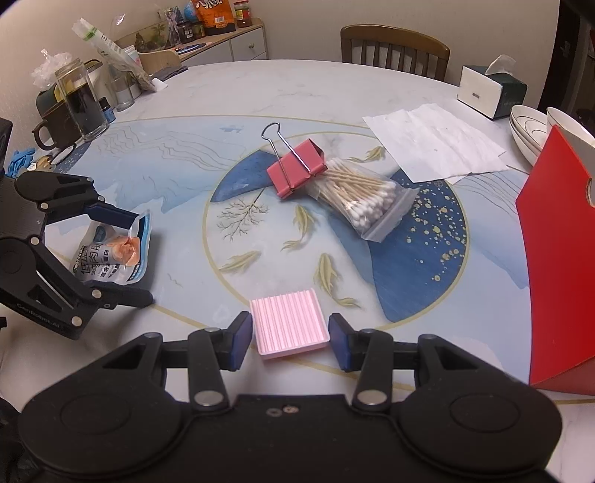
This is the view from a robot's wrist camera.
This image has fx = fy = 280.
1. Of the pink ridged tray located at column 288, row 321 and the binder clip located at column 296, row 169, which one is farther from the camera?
binder clip
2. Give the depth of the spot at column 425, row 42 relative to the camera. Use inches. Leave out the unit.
28.9
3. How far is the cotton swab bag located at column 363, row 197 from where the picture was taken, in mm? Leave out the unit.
220
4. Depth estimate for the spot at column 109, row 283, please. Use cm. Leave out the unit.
17.0
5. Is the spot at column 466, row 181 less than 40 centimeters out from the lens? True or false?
true
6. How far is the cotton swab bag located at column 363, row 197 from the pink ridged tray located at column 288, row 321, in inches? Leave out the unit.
4.8
